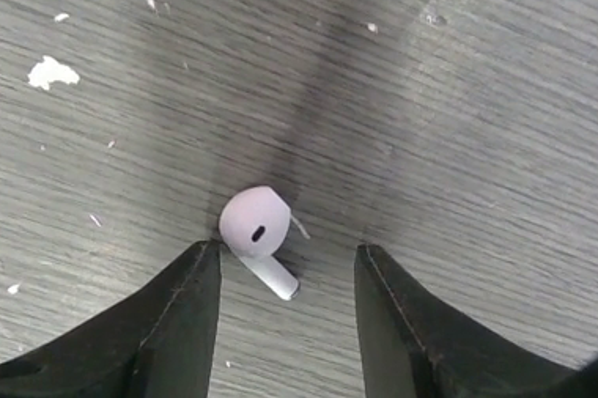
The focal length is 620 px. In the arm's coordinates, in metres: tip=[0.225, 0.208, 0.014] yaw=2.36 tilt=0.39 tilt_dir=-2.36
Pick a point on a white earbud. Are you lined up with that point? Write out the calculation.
White earbud: at (255, 225)
Going straight down, the gripper lands at: (286, 246)
Error right in the picture: about -0.007 m
Error up in the picture: about 0.010 m
Picture right, in the arm's axes = (cos(yaw), sin(yaw)) = (cos(2.36), sin(2.36)) = (-0.710, 0.704)
Picture up, in the arm's axes = (-sin(yaw), cos(yaw)) = (-0.704, -0.710)
Move = error right * picture right + error up * picture up = -0.007 * (-0.710, 0.704) + 0.010 * (-0.704, -0.710) = (-0.002, -0.012) m
Target = tip + move = (0.225, 0.208) + (-0.002, -0.012) = (0.223, 0.196) m
Distance to move = sqrt((-0.002)^2 + (-0.012)^2) = 0.012 m
Lined up (within 0.02 m)? 0.012 < 0.02, so yes
